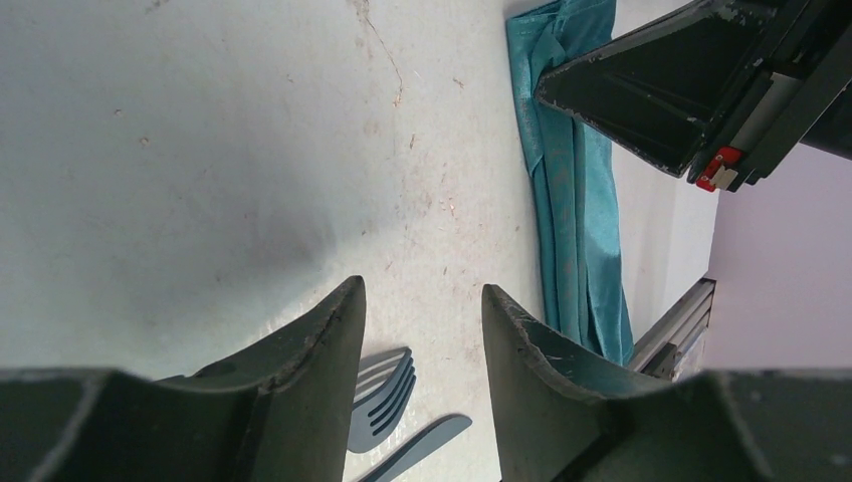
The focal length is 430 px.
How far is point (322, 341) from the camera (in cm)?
9.2
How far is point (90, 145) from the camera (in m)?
0.102
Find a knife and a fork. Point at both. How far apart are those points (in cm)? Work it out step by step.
Knife: at (451, 426), depth ≈ 22.7 cm
Fork: at (380, 406), depth ≈ 18.3 cm
Gap in the image plane ≈ 4.3 cm
Depth gap = 22.7 − 18.3 = 4.4 cm
Distance = √(gap in the image plane² + depth gap²) = √(4.3² + 4.4²) = 6.2 cm
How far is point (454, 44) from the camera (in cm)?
18.4
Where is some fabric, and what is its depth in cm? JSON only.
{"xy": [552, 34], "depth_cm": 21.4}
